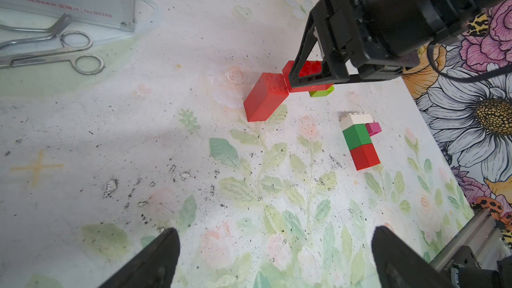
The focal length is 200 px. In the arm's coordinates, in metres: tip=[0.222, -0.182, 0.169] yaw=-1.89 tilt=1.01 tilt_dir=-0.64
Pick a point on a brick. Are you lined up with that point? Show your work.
Brick: pixel (270, 92)
Where the gripper would land if lowered straight down: (212, 237)
Offset right in the image ≈ 0.035 m
Offset up in the image ≈ 0.153 m
Image right, in the arm's axes = (cos(yaw), sin(yaw)) = (cos(-1.89), sin(-1.89)) = (-0.314, -0.949)
Image up, in the arm's axes = (-sin(yaw), cos(yaw)) = (0.949, -0.314)
Move = offset right · image right + offset up · image up = 0.035 · (-0.314, -0.949) + 0.153 · (0.949, -0.314) = (0.134, -0.081) m
Goal = tip + move = (0.222, -0.182) + (0.134, -0.081) = (0.356, -0.263) m
Distance to move = √(0.134² + (-0.081)²) = 0.157 m
Lined up (within 0.02 m)? 0.157 ≥ 0.02, so no
